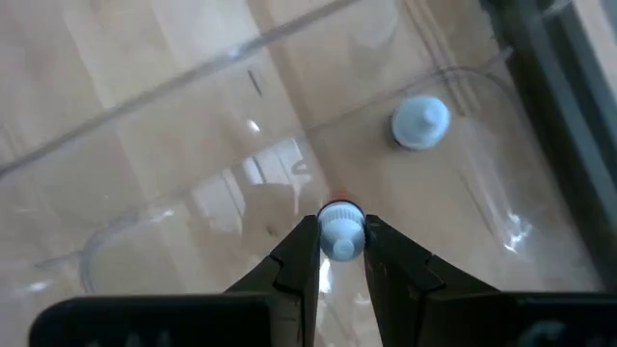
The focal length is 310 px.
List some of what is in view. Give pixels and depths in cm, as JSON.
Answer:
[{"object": "white-capped bottle", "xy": [339, 231], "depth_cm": 9.5}]

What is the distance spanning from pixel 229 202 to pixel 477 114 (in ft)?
0.400

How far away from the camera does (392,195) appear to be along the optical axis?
14.5 centimetres

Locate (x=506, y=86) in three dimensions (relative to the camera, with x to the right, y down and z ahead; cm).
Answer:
(8.5, -3.9, 13.6)

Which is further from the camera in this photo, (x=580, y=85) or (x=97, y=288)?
(x=97, y=288)

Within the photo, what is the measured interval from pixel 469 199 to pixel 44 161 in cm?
21.2

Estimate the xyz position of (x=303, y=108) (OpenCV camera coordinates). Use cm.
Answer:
(-0.5, -3.1, 14.7)

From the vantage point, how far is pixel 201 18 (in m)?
0.149

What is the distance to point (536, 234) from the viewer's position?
0.139 metres

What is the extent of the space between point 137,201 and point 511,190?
179mm

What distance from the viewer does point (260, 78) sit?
0.148m

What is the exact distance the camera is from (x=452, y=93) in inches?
5.47

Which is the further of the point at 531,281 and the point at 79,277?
the point at 79,277

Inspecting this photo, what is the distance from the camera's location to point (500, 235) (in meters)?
0.141

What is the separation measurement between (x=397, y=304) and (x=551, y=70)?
113 mm

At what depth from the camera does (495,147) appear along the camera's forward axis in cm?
13.9

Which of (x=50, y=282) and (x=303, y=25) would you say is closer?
(x=303, y=25)

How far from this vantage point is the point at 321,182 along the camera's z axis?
0.148 meters
